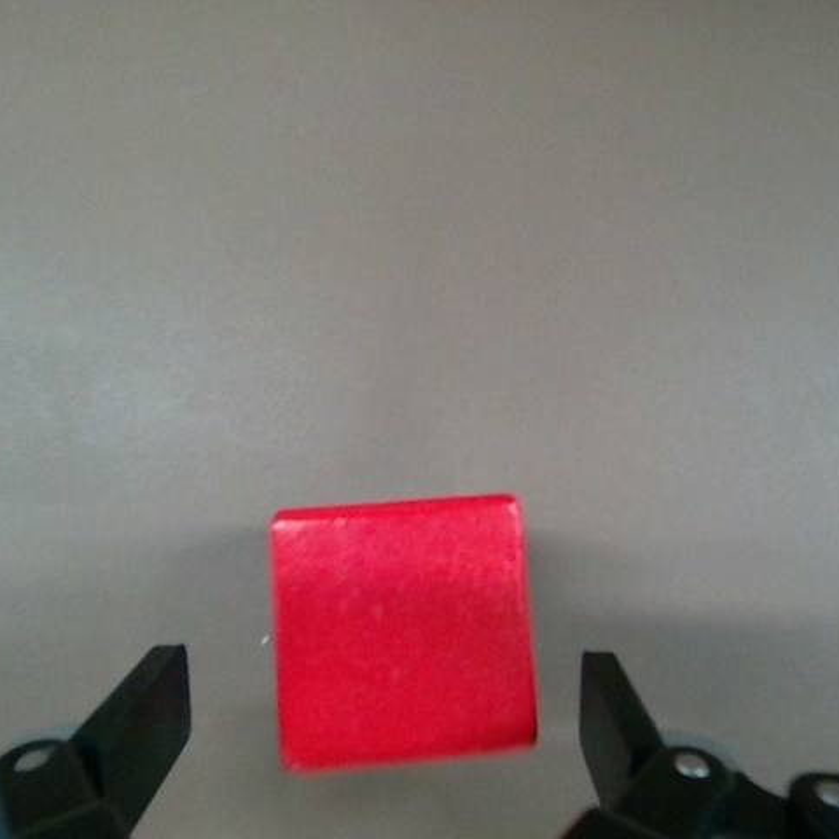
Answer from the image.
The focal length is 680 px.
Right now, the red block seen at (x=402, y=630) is 3.7 cm from the gripper tips.
